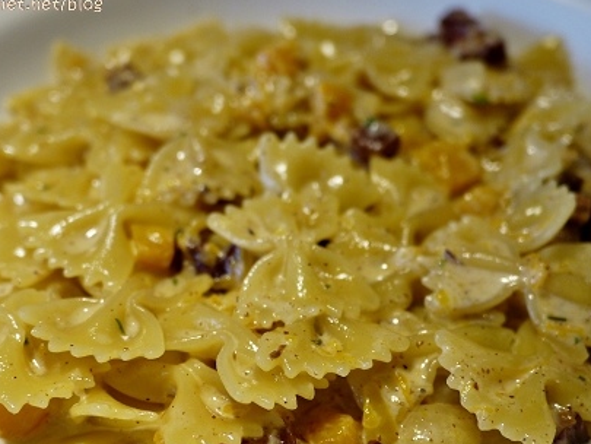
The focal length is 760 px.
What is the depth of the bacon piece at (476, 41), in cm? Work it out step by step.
Edges: (440, 19), (504, 64)
Real span ~ 2.4 cm
Apparent span = sqrt((504 - 440)**2 + (64 - 19)**2) = 78 px
Depth = focal length * real span / apparent span = 760 * 2.4 / 78 = 23.4 cm
